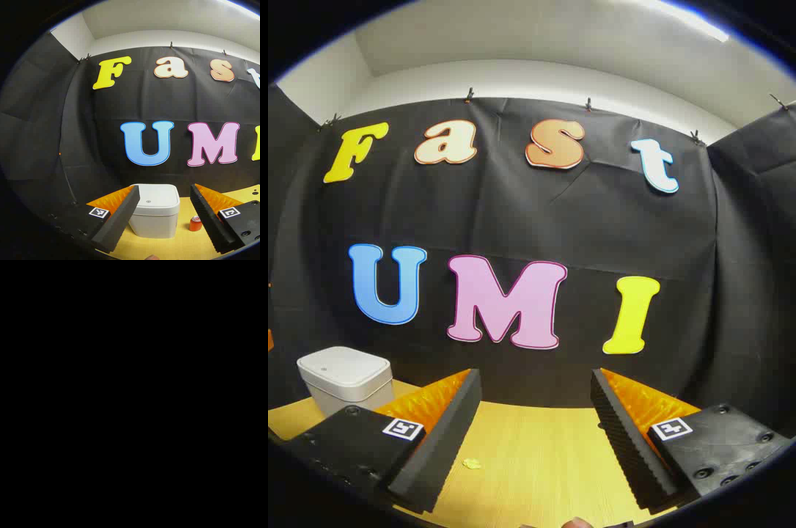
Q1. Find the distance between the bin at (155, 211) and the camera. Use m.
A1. 0.268

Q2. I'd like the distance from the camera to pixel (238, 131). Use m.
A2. 0.497

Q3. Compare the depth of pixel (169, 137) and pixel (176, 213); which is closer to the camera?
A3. pixel (176, 213)

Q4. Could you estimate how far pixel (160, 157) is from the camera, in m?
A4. 0.676

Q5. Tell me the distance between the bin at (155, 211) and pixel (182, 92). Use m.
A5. 0.705

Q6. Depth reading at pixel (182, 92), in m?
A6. 0.625

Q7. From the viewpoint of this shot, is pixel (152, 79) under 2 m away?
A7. Yes

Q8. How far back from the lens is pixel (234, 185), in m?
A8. 0.494

